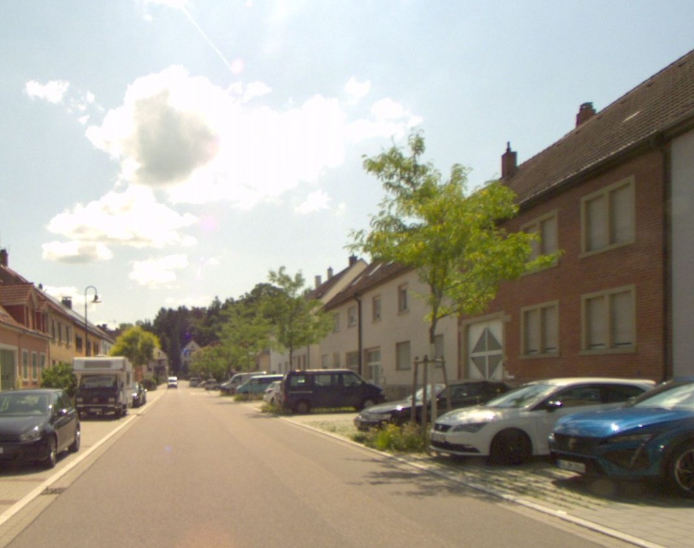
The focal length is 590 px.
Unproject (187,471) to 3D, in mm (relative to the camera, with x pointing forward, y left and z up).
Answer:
(10115, 2883, -3541)

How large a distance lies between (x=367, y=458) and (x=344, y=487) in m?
3.55

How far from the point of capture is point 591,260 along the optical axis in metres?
20.4

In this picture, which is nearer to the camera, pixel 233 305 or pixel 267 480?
pixel 267 480

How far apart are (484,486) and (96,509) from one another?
5.81 metres

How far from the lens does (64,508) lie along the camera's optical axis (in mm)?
6898

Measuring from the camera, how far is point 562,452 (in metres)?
8.94

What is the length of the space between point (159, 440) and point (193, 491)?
7.92 m

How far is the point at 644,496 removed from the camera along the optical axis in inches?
347

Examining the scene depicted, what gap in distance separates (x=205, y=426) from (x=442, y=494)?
12.6 m

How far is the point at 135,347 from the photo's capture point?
151 ft

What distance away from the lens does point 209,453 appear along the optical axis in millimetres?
12565

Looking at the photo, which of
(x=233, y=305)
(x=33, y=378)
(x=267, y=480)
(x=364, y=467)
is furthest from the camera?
(x=233, y=305)

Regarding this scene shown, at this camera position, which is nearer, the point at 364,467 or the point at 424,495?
the point at 424,495

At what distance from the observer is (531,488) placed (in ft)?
30.6

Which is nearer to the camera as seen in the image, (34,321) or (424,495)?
(424,495)

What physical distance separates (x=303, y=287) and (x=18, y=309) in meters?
16.6

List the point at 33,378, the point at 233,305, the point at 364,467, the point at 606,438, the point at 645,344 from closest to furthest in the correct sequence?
the point at 606,438 → the point at 364,467 → the point at 645,344 → the point at 33,378 → the point at 233,305

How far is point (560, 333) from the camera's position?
21.4m

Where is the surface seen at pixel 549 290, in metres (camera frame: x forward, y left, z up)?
(22.25, -6.11, -0.76)

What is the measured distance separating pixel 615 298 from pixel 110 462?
14736 millimetres

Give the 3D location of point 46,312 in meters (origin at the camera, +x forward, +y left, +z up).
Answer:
(36.11, 19.87, -2.11)

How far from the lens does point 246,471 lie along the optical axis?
10.2 meters
